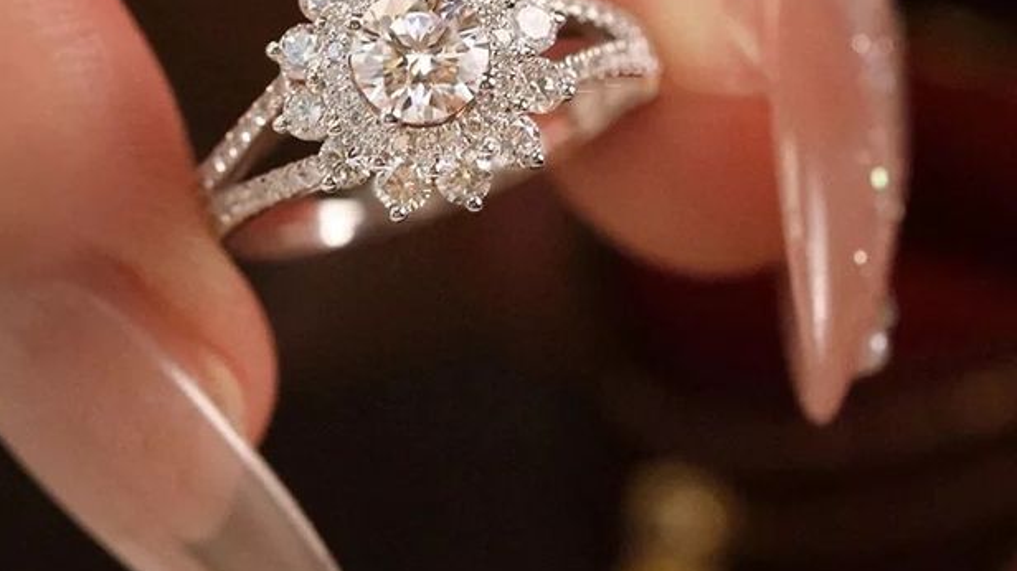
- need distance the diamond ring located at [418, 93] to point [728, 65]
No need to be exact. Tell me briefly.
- Best guess: 0.02 meters.
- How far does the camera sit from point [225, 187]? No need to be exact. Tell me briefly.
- Maybe 0.11 meters.
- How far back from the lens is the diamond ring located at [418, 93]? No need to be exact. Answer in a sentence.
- It's roughly 0.11 meters from the lens.
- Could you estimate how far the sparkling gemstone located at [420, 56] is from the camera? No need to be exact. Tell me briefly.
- About 0.11 meters.
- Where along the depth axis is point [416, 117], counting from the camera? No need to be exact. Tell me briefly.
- Depth: 0.11 meters.
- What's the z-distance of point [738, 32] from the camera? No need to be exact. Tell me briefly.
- 0.12 meters.
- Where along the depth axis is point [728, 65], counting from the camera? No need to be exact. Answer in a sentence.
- Its depth is about 0.12 meters.
